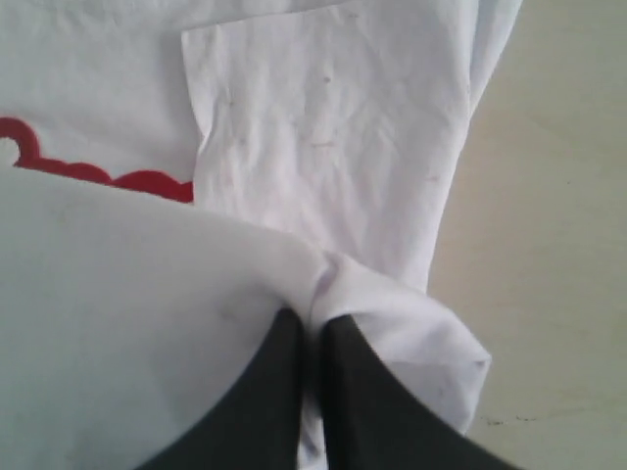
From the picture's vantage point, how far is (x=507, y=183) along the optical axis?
0.823 feet

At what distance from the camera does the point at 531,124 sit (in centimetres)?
25.2

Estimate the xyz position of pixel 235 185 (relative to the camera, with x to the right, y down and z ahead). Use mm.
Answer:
(-40, -15, 252)

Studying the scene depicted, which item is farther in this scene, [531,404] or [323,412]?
[531,404]

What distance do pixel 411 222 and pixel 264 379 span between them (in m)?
0.174

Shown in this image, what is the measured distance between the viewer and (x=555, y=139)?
25.1cm

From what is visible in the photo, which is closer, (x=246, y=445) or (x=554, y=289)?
(x=246, y=445)

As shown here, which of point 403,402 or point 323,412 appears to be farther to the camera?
point 323,412

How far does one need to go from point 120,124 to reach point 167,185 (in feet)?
0.139

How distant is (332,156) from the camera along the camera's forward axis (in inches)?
9.97

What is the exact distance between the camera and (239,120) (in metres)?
0.255

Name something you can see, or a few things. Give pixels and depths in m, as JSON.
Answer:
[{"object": "T-shirt", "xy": [333, 128], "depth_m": 0.255}]

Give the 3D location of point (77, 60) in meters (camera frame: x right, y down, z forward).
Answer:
(-0.128, -0.084, 0.266)

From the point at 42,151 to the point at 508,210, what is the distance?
0.822ft

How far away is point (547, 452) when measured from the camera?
24.1 cm

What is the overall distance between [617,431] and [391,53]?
0.725 feet

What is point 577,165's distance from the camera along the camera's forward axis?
0.817ft

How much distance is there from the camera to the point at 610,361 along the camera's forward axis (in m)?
0.240
